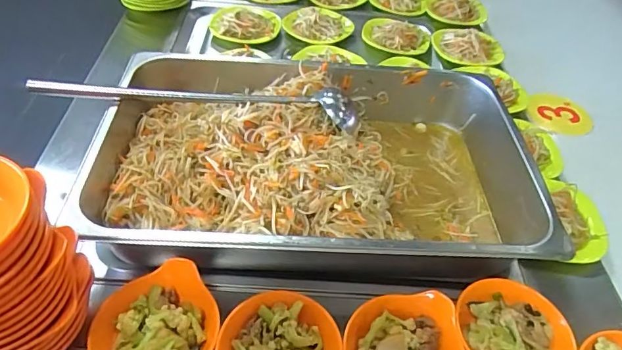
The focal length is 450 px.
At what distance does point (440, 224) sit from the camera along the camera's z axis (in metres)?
0.578

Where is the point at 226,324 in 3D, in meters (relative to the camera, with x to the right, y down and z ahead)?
(-0.082, 0.146, 0.434)

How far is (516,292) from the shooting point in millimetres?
480

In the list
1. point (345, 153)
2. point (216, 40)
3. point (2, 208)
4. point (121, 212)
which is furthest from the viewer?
point (216, 40)

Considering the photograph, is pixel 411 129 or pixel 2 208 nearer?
pixel 2 208

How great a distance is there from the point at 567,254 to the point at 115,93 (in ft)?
1.753

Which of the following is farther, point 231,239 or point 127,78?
point 127,78

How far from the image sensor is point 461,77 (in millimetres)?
640

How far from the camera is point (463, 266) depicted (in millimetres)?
516

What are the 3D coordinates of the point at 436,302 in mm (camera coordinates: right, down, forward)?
(128, 131, 457)

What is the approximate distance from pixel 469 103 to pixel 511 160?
0.111 metres

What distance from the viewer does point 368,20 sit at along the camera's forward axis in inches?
34.62

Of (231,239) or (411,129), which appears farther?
(411,129)

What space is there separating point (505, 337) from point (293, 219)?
0.245 m

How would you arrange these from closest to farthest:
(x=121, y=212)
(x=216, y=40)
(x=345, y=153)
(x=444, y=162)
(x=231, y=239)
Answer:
(x=231, y=239) → (x=121, y=212) → (x=345, y=153) → (x=444, y=162) → (x=216, y=40)

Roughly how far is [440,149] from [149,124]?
41.9 cm

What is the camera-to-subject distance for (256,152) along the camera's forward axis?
0.543 m

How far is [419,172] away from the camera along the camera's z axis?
63.4 cm

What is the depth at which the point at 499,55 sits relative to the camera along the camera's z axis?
0.817 metres

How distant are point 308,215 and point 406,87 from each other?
0.947ft

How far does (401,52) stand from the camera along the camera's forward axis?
0.825m

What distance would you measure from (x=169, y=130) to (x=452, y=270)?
38.8 centimetres

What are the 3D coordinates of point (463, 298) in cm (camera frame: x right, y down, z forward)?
(16.3, 13.2, 47.6)
